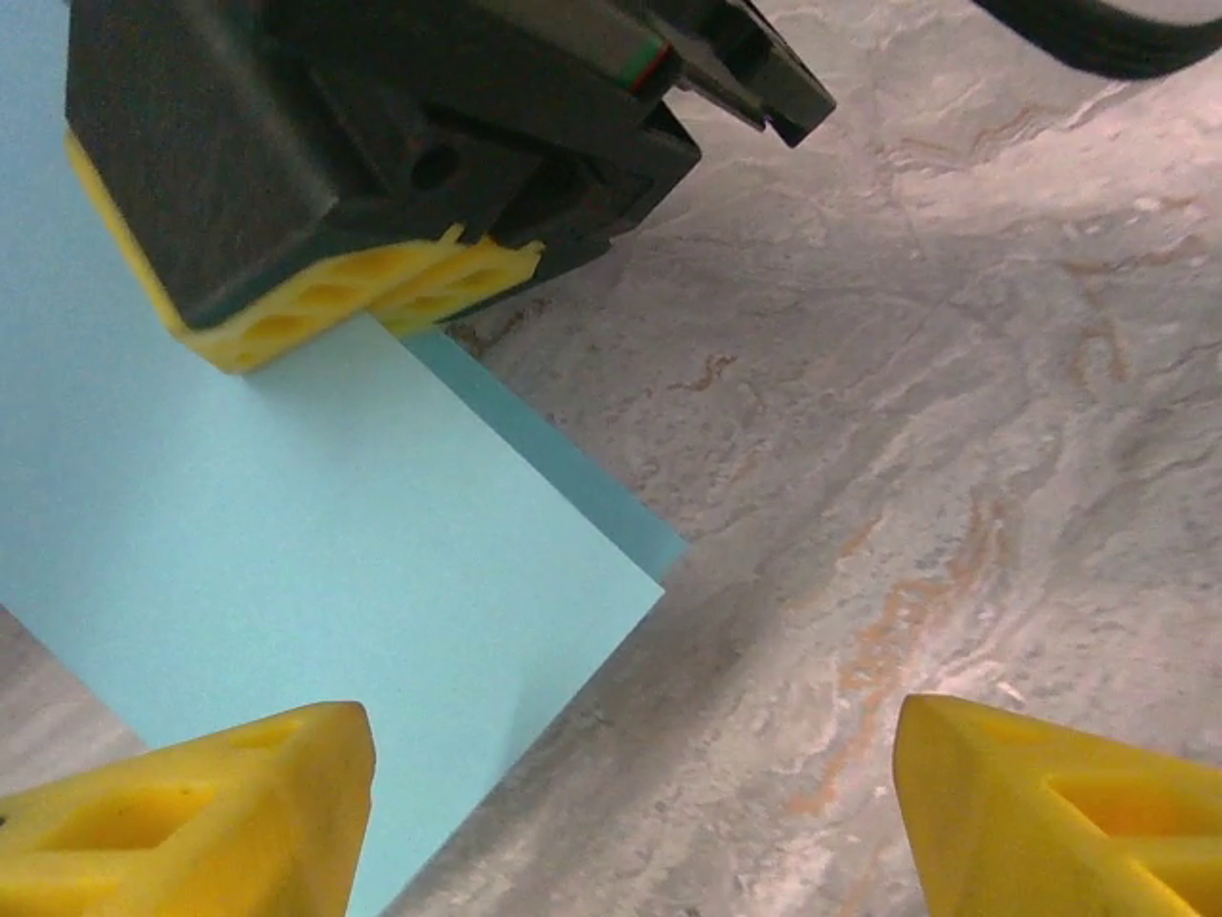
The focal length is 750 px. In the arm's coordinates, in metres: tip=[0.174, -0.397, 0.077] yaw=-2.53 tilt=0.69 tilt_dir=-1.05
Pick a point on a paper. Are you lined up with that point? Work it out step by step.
Paper: pixel (231, 553)
Spot straight below the gripper: (609, 703)
Error right in the picture ≈ -0.067 m
Error up in the picture ≈ 0.026 m
Picture right, in the arm's axes = (cos(yaw), sin(yaw)) = (cos(-2.53), sin(-2.53)) = (-0.819, -0.574)
Picture up, in the arm's axes = (-sin(yaw), cos(yaw)) = (0.574, -0.819)
Move = error right × picture right + error up × picture up = -0.067 × (-0.819, -0.574) + 0.026 × (0.574, -0.819) = (0.070, 0.017) m
Target = tip + move = (0.174, -0.397) + (0.070, 0.017) = (0.244, -0.380) m
Distance to move = √(0.070² + 0.017²) = 0.072 m
Lined up (within 0.02 m)? 0.072 ≥ 0.02, so no
